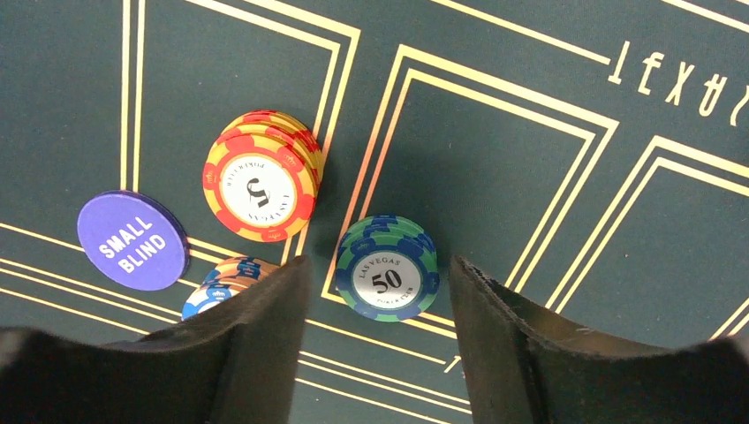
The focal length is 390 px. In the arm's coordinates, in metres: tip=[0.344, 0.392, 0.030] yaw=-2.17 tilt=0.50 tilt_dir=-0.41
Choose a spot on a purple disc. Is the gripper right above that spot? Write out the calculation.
Purple disc: pixel (133, 241)
Where the gripper would land: (376, 285)
Error right in the picture ≈ -0.105 m
Error up in the picture ≈ 0.010 m
Picture right, in the arm's axes = (cos(yaw), sin(yaw)) = (cos(-2.17), sin(-2.17)) = (-0.564, -0.826)
Picture up, in the arm's axes = (-sin(yaw), cos(yaw)) = (0.826, -0.564)
Move = error right * picture right + error up * picture up = -0.105 * (-0.564, -0.826) + 0.010 * (0.826, -0.564) = (0.067, 0.081) m
Target = tip + move = (0.344, 0.392) + (0.067, 0.081) = (0.411, 0.473) m
Distance to move = sqrt(0.067^2 + 0.081^2) = 0.105 m
Lined up (within 0.02 m)? 0.105 >= 0.02, so no
